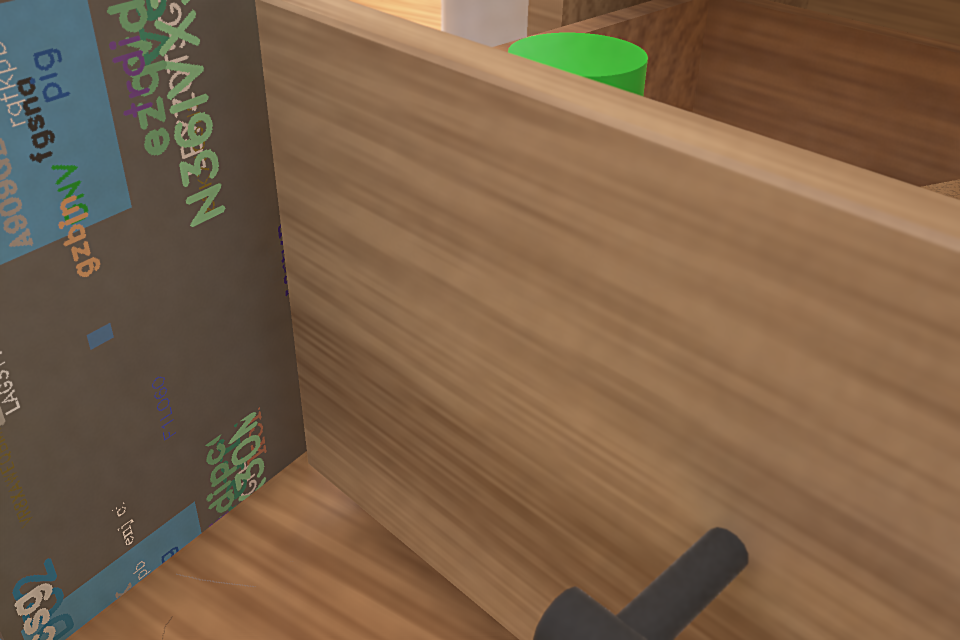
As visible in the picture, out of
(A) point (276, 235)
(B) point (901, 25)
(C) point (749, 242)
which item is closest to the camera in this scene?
(C) point (749, 242)

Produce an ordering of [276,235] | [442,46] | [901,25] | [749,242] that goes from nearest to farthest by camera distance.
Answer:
[749,242] → [442,46] → [276,235] → [901,25]

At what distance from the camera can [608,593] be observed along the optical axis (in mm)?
177

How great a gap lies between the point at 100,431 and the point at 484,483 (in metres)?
0.090

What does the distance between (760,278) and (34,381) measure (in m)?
0.148

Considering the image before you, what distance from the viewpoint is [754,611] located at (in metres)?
0.150

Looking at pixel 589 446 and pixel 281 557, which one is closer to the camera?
pixel 589 446

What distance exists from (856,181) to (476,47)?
2.78 inches

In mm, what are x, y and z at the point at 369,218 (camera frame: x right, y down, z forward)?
(-22, -21, 186)

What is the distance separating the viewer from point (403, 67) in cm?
16.0

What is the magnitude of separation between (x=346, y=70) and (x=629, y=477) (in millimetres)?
91

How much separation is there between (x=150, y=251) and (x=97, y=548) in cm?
7.5

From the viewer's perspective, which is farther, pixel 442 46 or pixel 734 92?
pixel 734 92

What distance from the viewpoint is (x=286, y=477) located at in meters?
0.272

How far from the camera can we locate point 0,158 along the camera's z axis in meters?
0.169

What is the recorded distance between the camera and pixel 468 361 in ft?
0.592

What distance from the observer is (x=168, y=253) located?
0.210 m

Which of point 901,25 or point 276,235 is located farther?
point 901,25

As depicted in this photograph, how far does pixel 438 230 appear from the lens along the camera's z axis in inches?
6.74

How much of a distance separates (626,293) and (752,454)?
1.20 inches

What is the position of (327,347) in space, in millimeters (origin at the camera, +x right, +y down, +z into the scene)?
(-37, 7, 221)

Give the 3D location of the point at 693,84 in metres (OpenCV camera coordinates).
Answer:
(0.069, -0.076, 0.299)

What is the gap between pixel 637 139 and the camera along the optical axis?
0.130m
